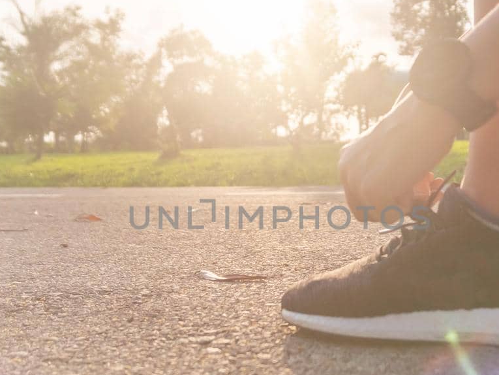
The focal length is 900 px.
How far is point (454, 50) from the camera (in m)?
0.628
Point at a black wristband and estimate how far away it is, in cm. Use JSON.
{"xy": [449, 83], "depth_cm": 63.1}
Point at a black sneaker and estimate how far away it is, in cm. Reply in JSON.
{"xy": [457, 286], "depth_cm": 74.0}
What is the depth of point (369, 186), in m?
0.668
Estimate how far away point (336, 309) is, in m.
0.767
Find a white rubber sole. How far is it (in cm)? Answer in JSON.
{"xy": [479, 323], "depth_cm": 72.7}
